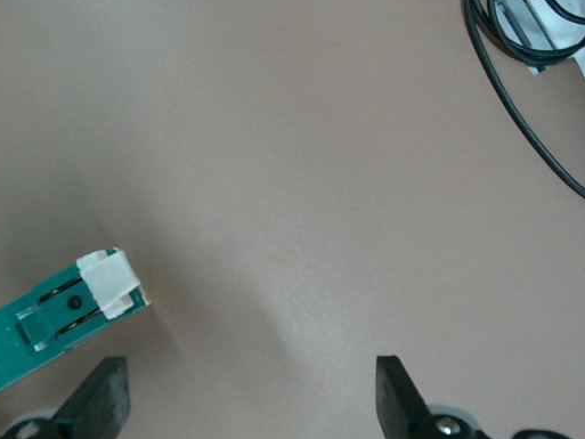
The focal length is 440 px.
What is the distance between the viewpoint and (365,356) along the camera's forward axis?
12.71 inches

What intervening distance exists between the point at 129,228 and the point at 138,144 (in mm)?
61

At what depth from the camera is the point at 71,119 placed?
31.0 cm

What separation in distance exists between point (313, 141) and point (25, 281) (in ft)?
0.74

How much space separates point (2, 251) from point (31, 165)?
62mm

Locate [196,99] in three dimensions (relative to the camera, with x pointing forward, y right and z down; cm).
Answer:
(32.6, -7.1, -8.9)

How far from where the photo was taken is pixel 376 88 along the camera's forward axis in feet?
1.15

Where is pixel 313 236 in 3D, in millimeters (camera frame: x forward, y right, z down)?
(327, 15, 13)

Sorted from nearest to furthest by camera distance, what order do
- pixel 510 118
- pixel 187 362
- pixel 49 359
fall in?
pixel 49 359 → pixel 187 362 → pixel 510 118

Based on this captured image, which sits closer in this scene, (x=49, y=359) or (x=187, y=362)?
(x=49, y=359)

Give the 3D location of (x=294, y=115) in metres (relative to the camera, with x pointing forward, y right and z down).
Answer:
(0.337, 0.002, -0.079)

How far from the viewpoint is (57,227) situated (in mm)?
299

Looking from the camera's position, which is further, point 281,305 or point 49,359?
point 281,305

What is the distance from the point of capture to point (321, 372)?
1.038 ft

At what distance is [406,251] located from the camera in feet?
1.11

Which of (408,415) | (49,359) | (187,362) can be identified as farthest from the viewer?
(187,362)

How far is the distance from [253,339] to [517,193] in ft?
0.78

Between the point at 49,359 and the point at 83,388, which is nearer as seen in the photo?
the point at 83,388

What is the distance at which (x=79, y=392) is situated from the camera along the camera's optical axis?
12.3cm

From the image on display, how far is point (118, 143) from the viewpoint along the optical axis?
313 millimetres

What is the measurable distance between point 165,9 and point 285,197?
171 millimetres

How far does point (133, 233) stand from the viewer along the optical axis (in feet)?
1.01

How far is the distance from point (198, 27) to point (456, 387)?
0.33 metres
